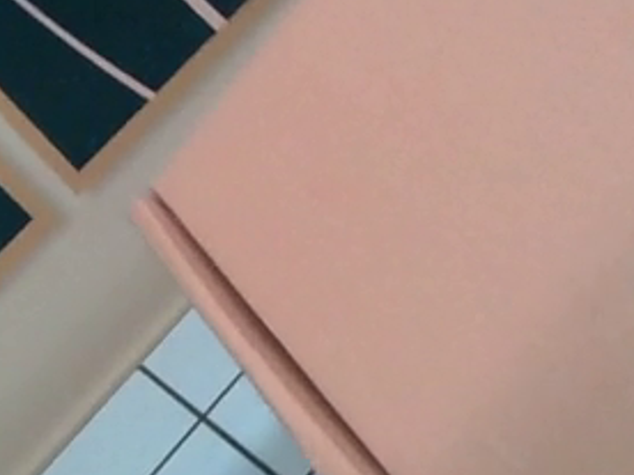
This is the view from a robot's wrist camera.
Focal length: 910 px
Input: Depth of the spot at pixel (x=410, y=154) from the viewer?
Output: Roughly 16.6 cm from the viewpoint.
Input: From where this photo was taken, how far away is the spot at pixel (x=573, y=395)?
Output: Maybe 13.4 cm.
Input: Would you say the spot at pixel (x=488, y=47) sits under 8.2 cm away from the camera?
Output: nope
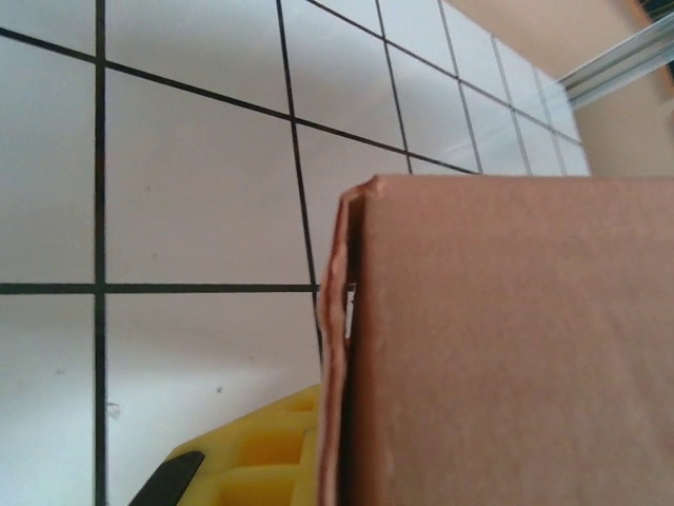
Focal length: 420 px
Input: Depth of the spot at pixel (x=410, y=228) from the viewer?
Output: Roughly 6.6 cm from the viewpoint.
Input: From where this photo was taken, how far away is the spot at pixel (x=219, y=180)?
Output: Maybe 20.0 cm.
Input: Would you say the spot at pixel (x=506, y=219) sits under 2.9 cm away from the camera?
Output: nope
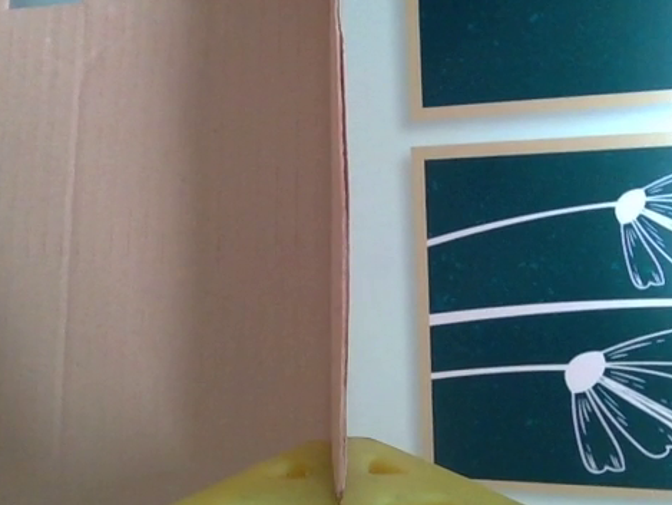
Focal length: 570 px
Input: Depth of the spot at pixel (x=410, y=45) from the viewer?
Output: Roughly 46.6 cm from the viewpoint.
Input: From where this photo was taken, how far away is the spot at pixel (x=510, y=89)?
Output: Maybe 46.1 cm.
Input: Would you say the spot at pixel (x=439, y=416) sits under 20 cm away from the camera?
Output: nope
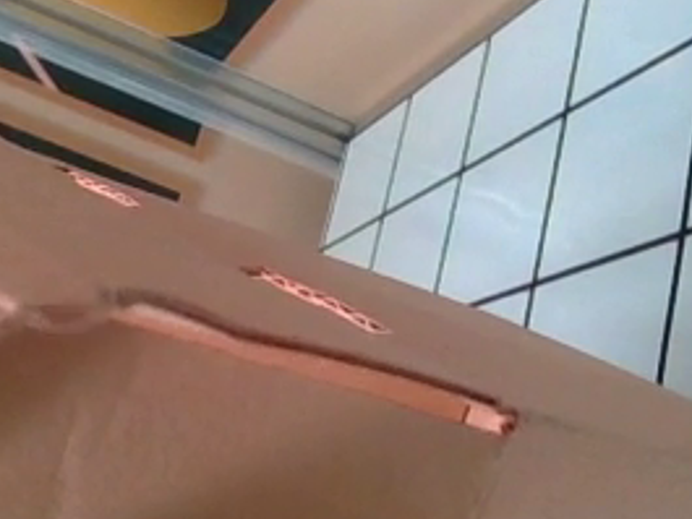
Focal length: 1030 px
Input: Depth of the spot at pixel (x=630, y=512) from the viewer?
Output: Roughly 10.8 cm from the viewpoint.
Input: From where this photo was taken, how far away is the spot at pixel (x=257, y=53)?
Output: Maybe 86.0 cm.
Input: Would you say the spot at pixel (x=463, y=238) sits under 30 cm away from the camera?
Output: nope
